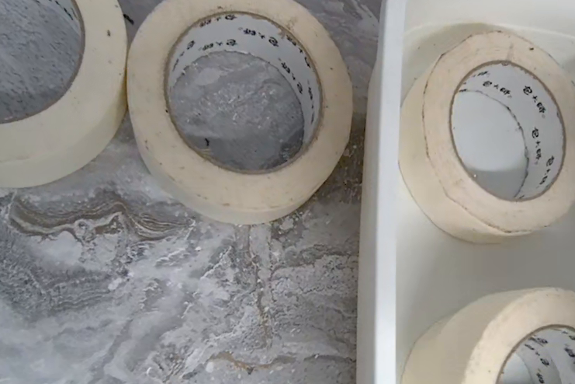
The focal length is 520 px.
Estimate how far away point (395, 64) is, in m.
0.229
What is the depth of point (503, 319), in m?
0.253
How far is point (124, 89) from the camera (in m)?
0.253
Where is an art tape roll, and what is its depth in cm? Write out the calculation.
Location: (216, 16)
Edges: (129, 102), (351, 102)
Size in the image = 351 - 129 = 222 px
Real size ≈ 11.1 cm
Distance from the camera = focal length * real size / size in the image = 520 * 11.1 / 222 = 26.0 cm
